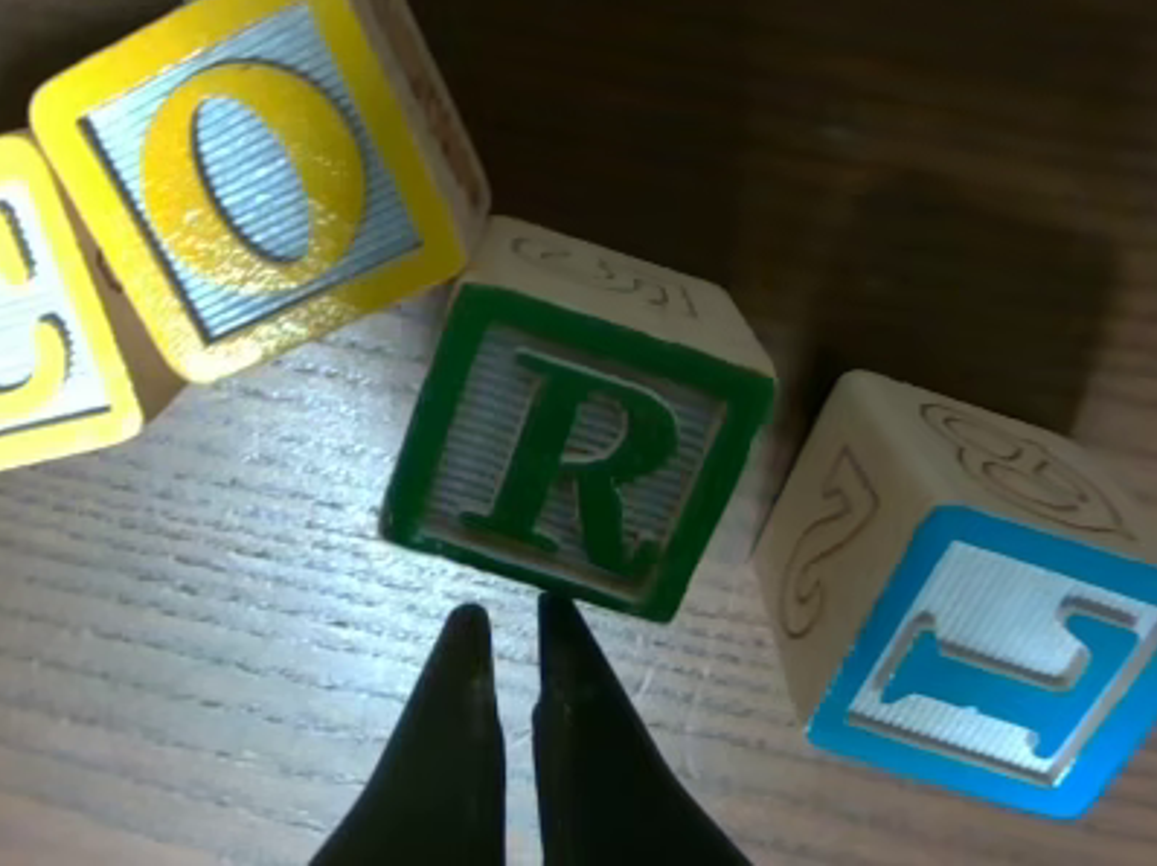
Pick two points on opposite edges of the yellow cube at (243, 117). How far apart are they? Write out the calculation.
Physical size: about 3.0 cm
Opposite edges: (187, 4), (346, 321)
Size in the image = sqrt((346 - 187)^2 + (321 - 4)^2) = 355 px
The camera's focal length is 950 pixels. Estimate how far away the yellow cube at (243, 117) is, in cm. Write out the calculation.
Depth = focal length * physical size / size in the image = 950 * 3.0 / 355 = 8.0 cm
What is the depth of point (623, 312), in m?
0.087
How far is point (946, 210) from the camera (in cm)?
10.6
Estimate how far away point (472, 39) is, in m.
0.105
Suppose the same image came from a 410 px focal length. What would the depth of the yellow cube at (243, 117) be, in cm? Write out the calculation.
Depth = focal length * physical size / size in the image = 410 * 3.0 / 355 = 3.5 cm
